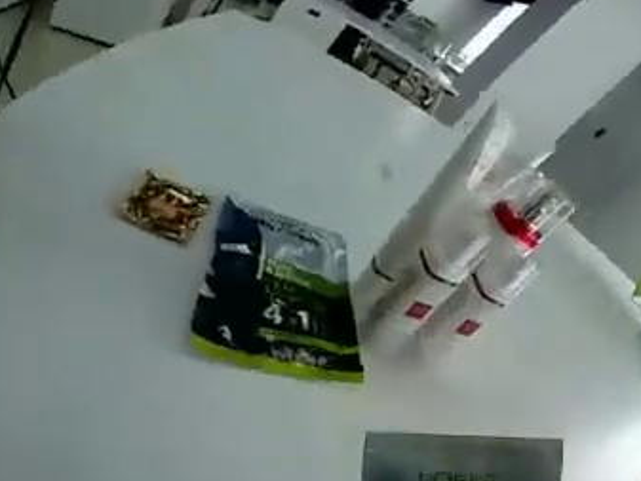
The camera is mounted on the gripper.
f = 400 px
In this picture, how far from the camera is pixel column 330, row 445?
0.207 m
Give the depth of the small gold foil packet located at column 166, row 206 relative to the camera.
0.291 m
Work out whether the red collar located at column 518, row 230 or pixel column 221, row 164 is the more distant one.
pixel column 221, row 164
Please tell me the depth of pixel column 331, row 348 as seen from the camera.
0.262 m
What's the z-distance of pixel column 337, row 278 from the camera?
0.319 m
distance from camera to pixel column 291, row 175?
0.414 m
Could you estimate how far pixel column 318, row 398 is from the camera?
0.230 m
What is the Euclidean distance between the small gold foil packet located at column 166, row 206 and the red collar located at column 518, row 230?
0.258 m
